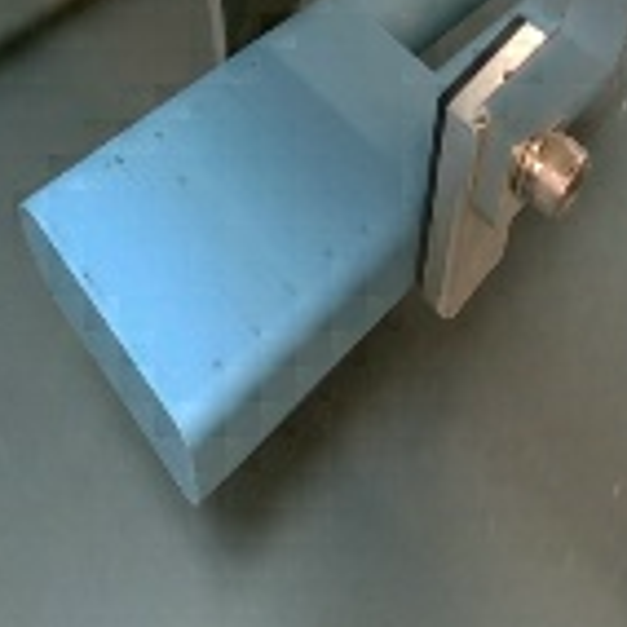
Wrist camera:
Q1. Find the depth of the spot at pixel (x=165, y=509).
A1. 14.4 centimetres

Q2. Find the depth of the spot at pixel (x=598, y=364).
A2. 15.6 centimetres

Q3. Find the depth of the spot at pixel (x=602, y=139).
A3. 18.5 centimetres

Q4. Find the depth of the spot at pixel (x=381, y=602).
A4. 13.5 centimetres

